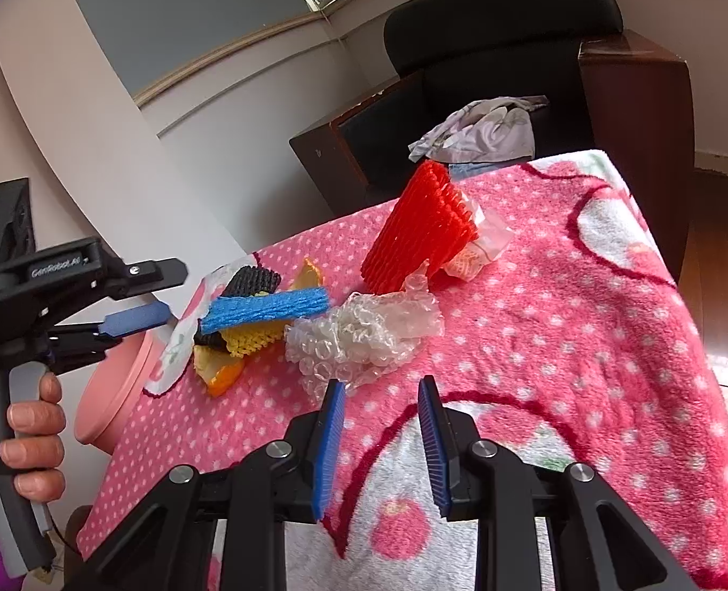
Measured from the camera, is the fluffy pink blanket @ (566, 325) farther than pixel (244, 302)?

No.

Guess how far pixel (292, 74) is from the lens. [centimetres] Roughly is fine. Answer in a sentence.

It's 111 centimeters away.

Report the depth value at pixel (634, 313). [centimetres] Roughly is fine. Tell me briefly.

13 centimeters or so.

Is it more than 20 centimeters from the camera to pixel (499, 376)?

No.

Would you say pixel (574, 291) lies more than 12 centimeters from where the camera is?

Yes.

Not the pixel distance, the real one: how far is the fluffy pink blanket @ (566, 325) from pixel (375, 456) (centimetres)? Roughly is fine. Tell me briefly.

roughly 12 centimeters

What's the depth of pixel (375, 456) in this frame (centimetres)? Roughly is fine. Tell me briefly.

Depth: 16 centimeters.

